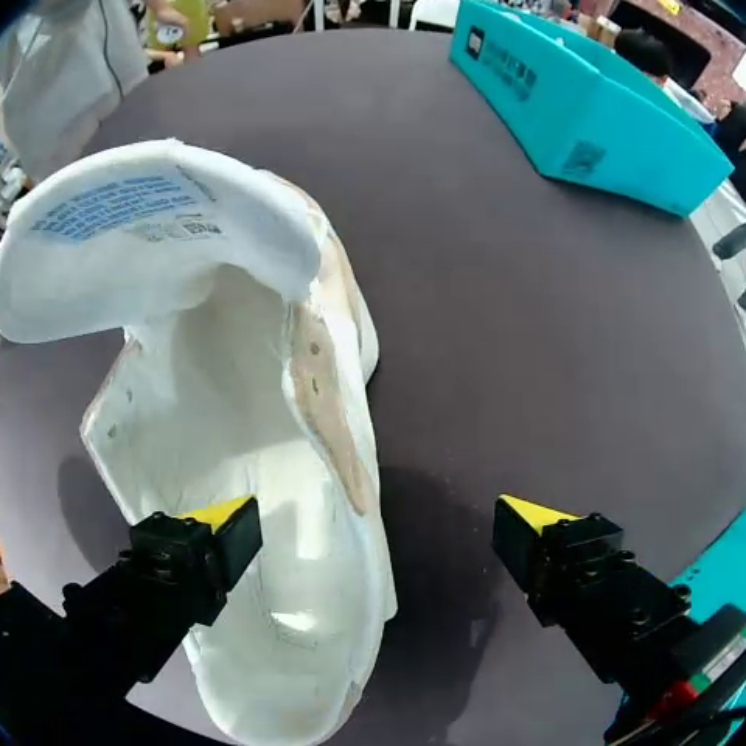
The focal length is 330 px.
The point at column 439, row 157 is zero centimetres above the work surface.
